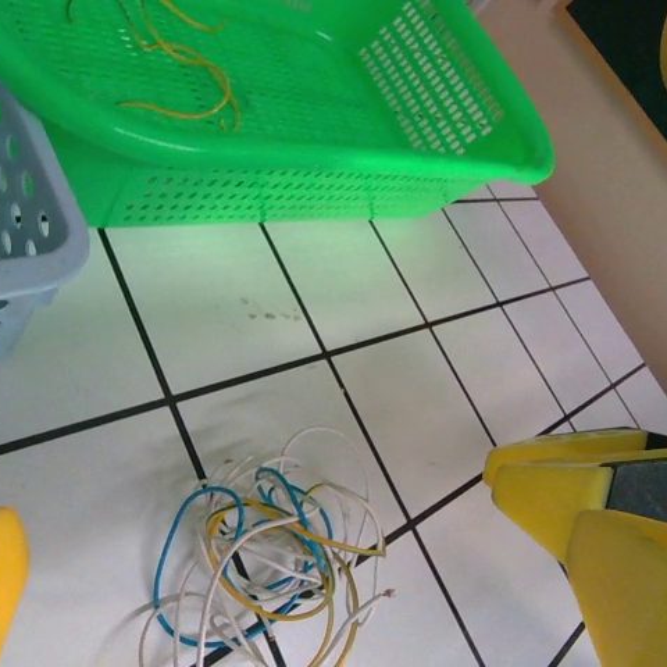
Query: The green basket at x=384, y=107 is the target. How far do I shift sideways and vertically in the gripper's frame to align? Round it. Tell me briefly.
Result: You'd move 0.08 metres right and 0.04 metres up.
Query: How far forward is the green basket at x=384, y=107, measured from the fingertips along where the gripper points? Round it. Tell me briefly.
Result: 0.43 metres forward.
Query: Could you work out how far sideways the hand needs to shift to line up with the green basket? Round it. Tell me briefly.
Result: For the green basket: 0.08 metres right.
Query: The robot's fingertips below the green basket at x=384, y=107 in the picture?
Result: Yes.
